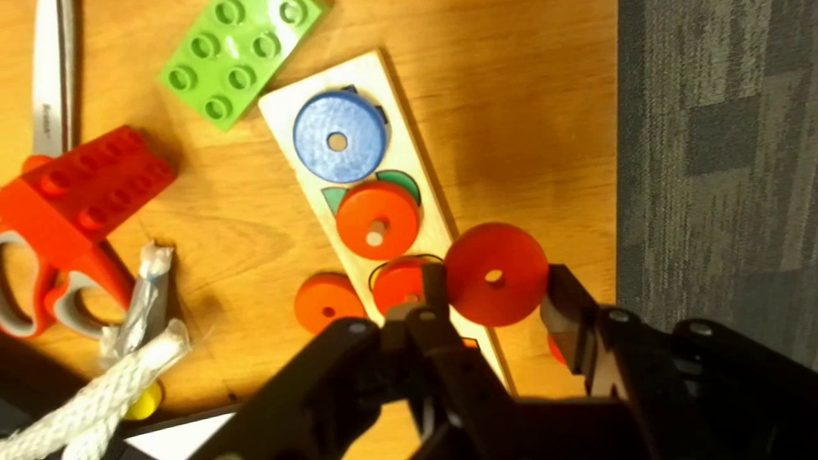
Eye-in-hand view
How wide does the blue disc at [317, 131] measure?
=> 3.6 cm
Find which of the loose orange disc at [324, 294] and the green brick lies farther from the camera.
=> the loose orange disc
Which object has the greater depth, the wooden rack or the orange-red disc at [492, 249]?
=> the wooden rack
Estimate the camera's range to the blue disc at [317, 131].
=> 18.0 cm
